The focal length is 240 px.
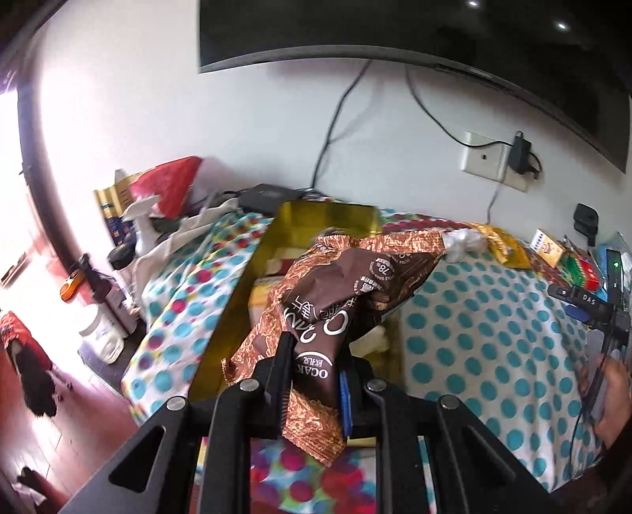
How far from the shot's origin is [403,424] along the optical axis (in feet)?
0.18

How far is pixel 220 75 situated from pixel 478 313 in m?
0.65

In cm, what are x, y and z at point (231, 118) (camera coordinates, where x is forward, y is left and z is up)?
(43.9, 17.9, 34.3)

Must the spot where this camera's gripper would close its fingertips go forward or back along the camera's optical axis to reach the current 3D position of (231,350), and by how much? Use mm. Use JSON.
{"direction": "forward", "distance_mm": 83}

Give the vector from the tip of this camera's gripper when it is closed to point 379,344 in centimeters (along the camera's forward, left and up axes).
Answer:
(8.3, -6.3, -3.2)

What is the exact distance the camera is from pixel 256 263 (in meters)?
0.28

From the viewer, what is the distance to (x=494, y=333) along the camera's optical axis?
23.9 cm

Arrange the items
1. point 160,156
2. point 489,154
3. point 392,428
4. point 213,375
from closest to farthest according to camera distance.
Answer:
1. point 392,428
2. point 213,375
3. point 489,154
4. point 160,156

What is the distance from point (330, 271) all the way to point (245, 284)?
0.16m

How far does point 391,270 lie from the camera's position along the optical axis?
0.10m

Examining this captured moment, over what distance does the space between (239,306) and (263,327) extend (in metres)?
0.11

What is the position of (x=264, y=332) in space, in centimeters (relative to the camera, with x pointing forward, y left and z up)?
(13.2, 2.7, -3.3)

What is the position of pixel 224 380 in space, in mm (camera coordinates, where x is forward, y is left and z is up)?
(193, 78, -96)

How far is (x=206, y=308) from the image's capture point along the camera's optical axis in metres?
0.28

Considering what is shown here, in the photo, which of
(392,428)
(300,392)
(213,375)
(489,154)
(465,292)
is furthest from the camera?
(489,154)

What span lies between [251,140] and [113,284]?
1.368 feet

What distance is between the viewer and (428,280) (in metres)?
0.32

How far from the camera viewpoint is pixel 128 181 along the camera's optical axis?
363 mm

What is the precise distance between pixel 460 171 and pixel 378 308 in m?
0.46

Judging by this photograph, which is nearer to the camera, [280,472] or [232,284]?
[280,472]

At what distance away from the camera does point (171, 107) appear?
0.43 metres

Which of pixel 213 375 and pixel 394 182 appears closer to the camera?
pixel 213 375

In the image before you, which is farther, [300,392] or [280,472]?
[280,472]

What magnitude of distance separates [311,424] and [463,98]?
0.53m

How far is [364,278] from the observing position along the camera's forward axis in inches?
4.00

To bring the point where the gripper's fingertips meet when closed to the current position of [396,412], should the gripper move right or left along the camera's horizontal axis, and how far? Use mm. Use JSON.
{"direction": "right", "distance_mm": 25}

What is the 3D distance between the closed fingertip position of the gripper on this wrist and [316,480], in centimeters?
12.9
